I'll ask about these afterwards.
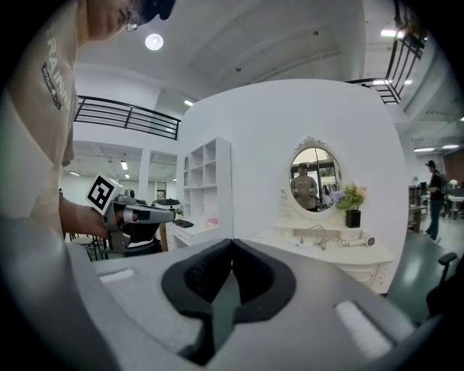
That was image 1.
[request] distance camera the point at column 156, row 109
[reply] 3.01 metres
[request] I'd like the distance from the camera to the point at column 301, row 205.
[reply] 0.91 metres
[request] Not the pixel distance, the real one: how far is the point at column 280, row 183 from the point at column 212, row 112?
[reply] 1.92 metres
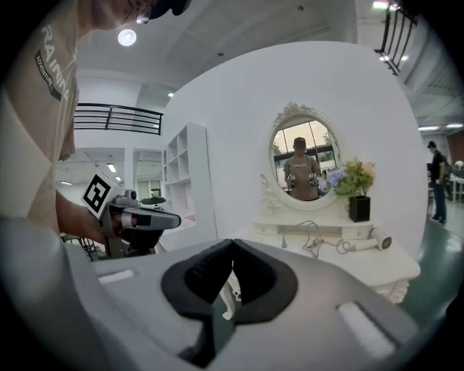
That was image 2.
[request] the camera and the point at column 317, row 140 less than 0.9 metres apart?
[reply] yes
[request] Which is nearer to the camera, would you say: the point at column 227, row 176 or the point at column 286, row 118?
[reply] the point at column 286, row 118
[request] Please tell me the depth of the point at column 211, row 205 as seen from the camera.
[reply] 1.31 metres
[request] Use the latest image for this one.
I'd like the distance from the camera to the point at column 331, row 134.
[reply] 0.51 metres
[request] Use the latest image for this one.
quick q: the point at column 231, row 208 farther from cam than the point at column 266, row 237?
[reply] yes
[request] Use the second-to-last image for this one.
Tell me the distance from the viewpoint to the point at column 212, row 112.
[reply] 1.95 metres
